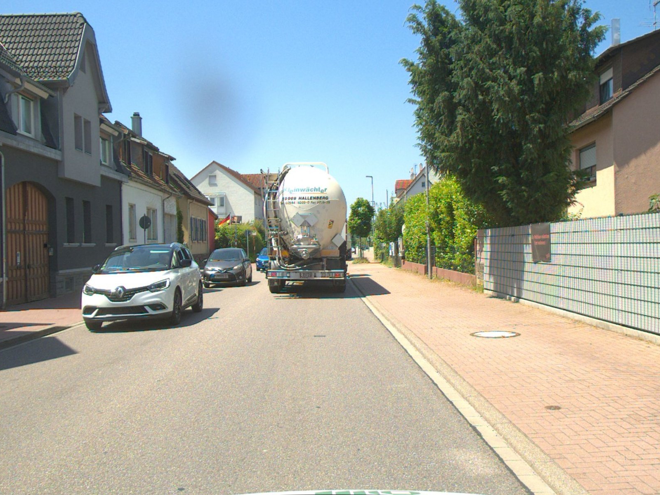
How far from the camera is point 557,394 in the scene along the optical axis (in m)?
6.52

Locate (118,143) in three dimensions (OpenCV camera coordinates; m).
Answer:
(-9.10, -4.28, 28.67)

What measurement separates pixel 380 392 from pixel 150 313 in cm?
725

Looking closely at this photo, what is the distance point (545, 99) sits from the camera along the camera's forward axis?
46.0ft

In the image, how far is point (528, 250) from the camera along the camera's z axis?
49.7 feet

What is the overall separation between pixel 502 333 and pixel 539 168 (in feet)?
17.8

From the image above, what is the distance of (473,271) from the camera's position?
21.1m

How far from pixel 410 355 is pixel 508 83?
7.17 metres

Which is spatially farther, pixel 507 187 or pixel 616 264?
pixel 507 187

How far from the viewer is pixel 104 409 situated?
6.32m

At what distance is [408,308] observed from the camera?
15454 millimetres

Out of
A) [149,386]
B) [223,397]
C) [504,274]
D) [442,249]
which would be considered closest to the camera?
[223,397]

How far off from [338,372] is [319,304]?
9.48 meters

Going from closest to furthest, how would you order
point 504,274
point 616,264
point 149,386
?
point 149,386
point 616,264
point 504,274

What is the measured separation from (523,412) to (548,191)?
9.77 m

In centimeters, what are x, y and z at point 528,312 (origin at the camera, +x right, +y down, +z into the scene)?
(397, 125, 1331)

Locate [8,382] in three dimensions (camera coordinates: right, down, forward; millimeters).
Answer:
(-3882, 1551, 8049)

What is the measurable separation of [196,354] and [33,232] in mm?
13302

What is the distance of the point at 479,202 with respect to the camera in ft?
51.3

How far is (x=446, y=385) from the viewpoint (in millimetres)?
7344

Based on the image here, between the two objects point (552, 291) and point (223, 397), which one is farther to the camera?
point (552, 291)

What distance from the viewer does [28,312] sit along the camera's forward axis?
1764 cm

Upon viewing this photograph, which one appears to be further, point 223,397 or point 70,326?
point 70,326
